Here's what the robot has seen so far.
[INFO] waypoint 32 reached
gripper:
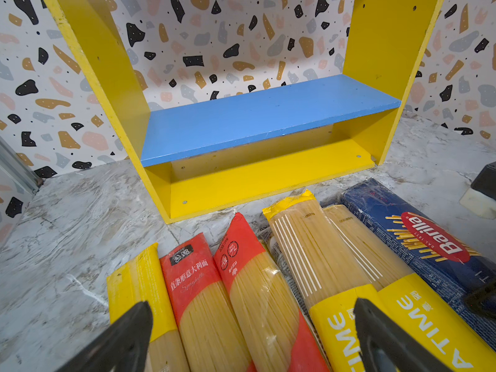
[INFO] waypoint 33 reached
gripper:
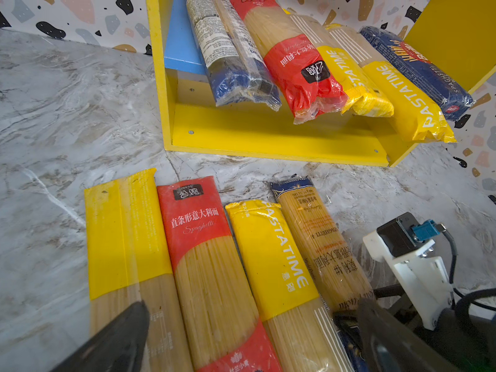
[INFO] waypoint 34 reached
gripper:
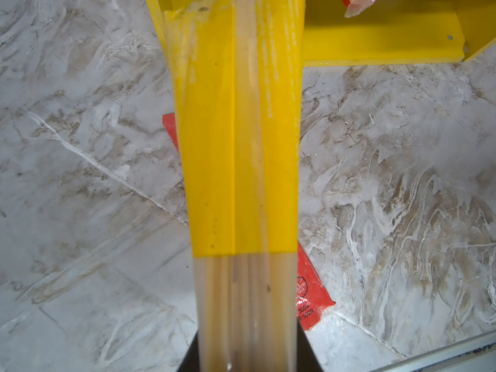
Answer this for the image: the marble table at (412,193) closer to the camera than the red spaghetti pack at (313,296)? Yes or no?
no

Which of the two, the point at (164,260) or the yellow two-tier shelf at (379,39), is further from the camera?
the yellow two-tier shelf at (379,39)

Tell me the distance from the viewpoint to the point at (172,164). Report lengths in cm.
27 cm

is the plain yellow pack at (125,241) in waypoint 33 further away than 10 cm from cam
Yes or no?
yes

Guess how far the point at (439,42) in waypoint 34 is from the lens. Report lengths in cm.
35 cm

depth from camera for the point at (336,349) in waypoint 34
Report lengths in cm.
24 cm

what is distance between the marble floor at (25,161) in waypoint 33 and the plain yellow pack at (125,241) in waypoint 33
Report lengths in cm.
20 cm

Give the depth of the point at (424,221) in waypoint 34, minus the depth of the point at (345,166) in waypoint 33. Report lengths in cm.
-16 cm

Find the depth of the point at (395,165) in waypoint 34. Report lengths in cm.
31 cm

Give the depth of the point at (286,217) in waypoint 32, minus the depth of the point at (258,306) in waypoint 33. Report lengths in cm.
6 cm

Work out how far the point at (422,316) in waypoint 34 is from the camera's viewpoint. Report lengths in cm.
26 cm

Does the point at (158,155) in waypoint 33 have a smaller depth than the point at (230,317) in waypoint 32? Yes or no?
no

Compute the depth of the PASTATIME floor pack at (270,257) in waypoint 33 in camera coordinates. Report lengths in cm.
27 cm

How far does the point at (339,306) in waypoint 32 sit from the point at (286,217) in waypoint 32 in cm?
13 cm

